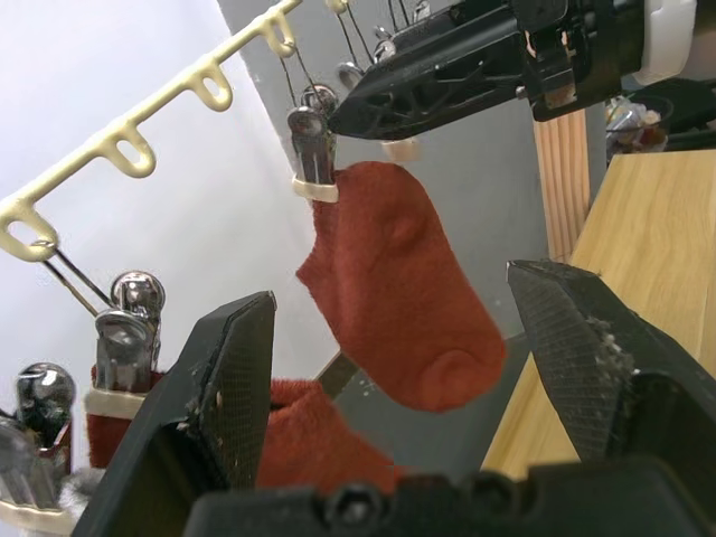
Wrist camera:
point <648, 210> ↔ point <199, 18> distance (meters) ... 0.83
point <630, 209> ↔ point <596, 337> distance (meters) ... 0.39
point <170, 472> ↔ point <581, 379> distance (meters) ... 0.07
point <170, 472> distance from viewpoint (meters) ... 0.06
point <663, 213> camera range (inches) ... 15
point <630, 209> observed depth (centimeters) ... 39
